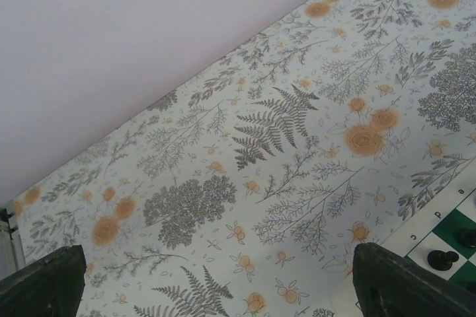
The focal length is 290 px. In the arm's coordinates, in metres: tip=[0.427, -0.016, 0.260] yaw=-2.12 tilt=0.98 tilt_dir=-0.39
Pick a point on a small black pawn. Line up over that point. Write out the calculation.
Small black pawn: pixel (441, 259)
Going straight down, the gripper lands at: (274, 302)
Error right in the image ≈ 0.165 m
Error up in the image ≈ 0.033 m
Image right, in the arm's axes = (cos(yaw), sin(yaw)) = (cos(-2.12), sin(-2.12)) = (-0.522, -0.853)
Image up, in the arm's axes = (-sin(yaw), cos(yaw)) = (0.853, -0.522)
Move = error right × image right + error up × image up = 0.165 × (-0.522, -0.853) + 0.033 × (0.853, -0.522) = (-0.058, -0.158) m
Goal = tip + move = (0.427, -0.016) + (-0.058, -0.158) = (0.369, -0.174) m
Length of the move = √((-0.058)² + (-0.158)²) = 0.168 m
Lined up already (within 0.02 m)? 0.168 ≥ 0.02, so no
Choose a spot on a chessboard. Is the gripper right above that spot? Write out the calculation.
Chessboard: pixel (441, 239)
Going straight down, the gripper lands at: (274, 302)
Error right in the image ≈ 0.176 m
Error up in the image ≈ 0.054 m
Image right, in the arm's axes = (cos(yaw), sin(yaw)) = (cos(-2.12), sin(-2.12)) = (-0.522, -0.853)
Image up, in the arm's axes = (-sin(yaw), cos(yaw)) = (0.853, -0.522)
Move = error right × image right + error up × image up = 0.176 × (-0.522, -0.853) + 0.054 × (0.853, -0.522) = (-0.046, -0.178) m
Goal = tip + move = (0.427, -0.016) + (-0.046, -0.178) = (0.381, -0.194) m
Length of the move = √((-0.046)² + (-0.178)²) = 0.184 m
Lined up (within 0.02 m)? 0.184 ≥ 0.02, so no
